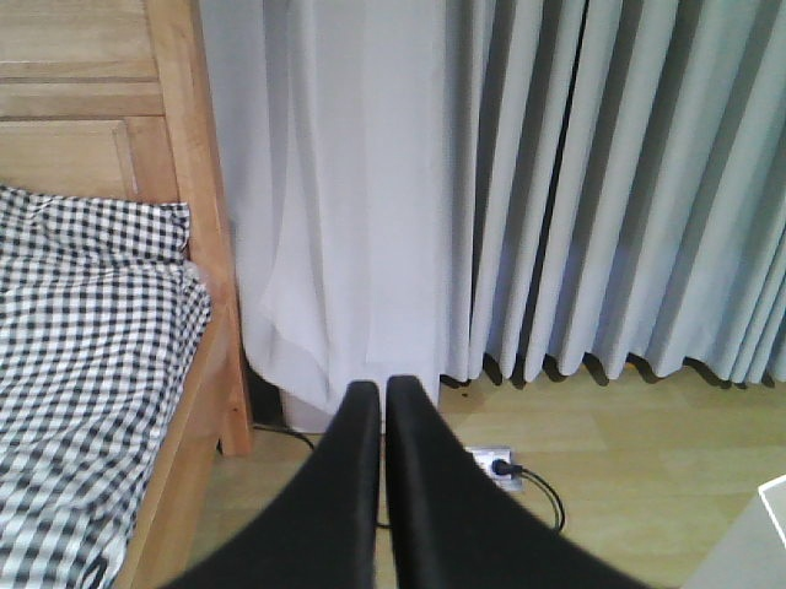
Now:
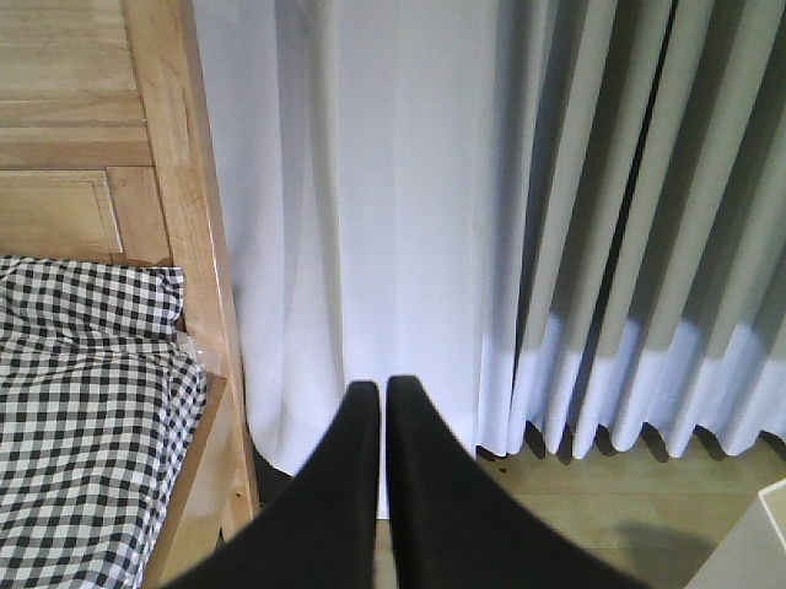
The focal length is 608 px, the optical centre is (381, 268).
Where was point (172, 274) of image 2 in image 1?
[179, 209]
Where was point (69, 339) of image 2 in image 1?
[96, 260]
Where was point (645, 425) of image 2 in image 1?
[586, 354]
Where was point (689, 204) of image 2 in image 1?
[613, 153]
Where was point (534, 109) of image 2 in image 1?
[480, 71]
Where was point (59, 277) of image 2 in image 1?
[86, 211]
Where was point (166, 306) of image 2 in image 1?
[175, 235]
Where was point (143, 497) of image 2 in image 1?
[168, 366]
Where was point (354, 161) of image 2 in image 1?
[330, 113]
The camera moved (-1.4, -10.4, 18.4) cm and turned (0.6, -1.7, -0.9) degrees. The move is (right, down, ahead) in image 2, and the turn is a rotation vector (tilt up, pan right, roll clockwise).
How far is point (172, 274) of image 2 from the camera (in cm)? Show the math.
Match in image 1: (179, 209)
Lens distortion: small
With the camera's turn undone = (179, 209) rotated by (-0.6, 1.7, 0.9) degrees = (200, 213)
Shift in y = 213 - 274 = -61 px
Pixels from centre = 213 - 268 = -55 px
Depth = (focal length · move down - pixels from centre · move ahead) / shift = (608 · (-10.4) - (-55) · 18.4) / (-61) = (-6323.2 - (-1012)) / (-61) = -5311.2 / (-61) = 87.1 cm
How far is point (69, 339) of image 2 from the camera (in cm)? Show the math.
Match in image 1: (96, 260)
Lens distortion: small
With the camera's turn undone = (96, 260) rotated by (-0.6, 1.7, 0.9) degrees = (118, 262)
Shift in y = 262 - 339 = -77 px
Pixels from centre = 262 - 268 = -6 px
Depth = (focal length · move down - pixels from centre · move ahead) / shift = (608 · (-10.4) - (-6) · 18.4) / (-77) = (-6323.2 - (-110.4)) / (-77) = -6212.8 / (-77) = 80.7 cm
